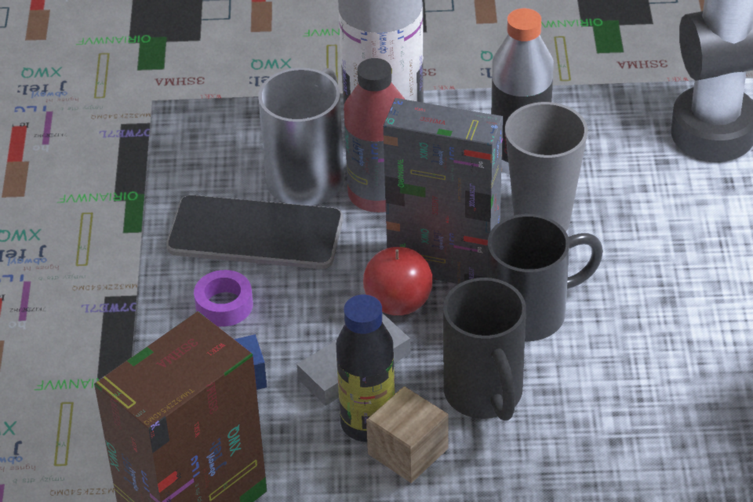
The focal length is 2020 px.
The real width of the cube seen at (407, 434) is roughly 0.07 m.
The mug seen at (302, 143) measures 0.07 m across.
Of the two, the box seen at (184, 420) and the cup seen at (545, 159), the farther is the cup.
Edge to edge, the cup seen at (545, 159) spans 0.06 m.
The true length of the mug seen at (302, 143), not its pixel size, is 0.12 m.
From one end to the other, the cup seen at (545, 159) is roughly 0.10 m.
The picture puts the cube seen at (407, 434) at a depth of 1.61 m.
